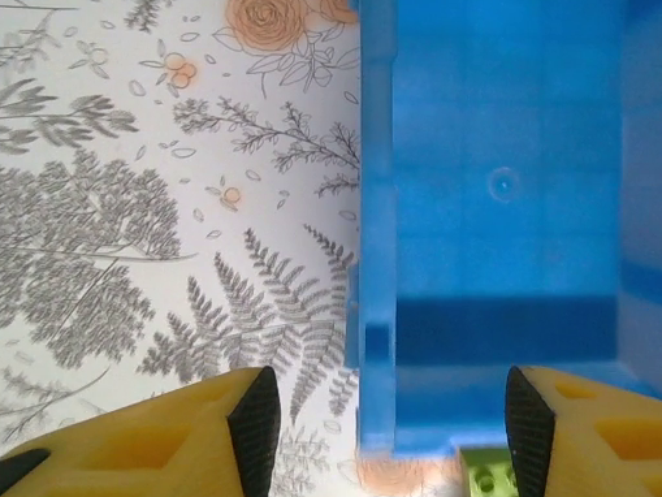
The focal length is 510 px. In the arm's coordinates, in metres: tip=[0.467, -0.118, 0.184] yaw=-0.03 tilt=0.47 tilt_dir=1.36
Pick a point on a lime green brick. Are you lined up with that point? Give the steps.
Lime green brick: pixel (489, 484)
Spot straight below the gripper: (374, 323)
Offset right in the image ~ 0.061 m
Offset up in the image ~ -0.103 m
Image right, in the arm's axes = (cos(yaw), sin(yaw)) = (cos(-0.03), sin(-0.03)) = (1.000, -0.030)
Image up, in the arm's axes = (-sin(yaw), cos(yaw)) = (0.030, 1.000)
Move = offset right * image right + offset up * image up = 0.061 * (1.000, -0.030) + (-0.103) * (0.030, 1.000) = (0.058, -0.105) m
Target = tip + move = (0.467, -0.118) + (0.058, -0.105) = (0.525, -0.223) m
Distance to move = sqrt(0.058**2 + (-0.105)**2) = 0.120 m
Lined up (within 0.02 m)? 0.120 >= 0.02, so no
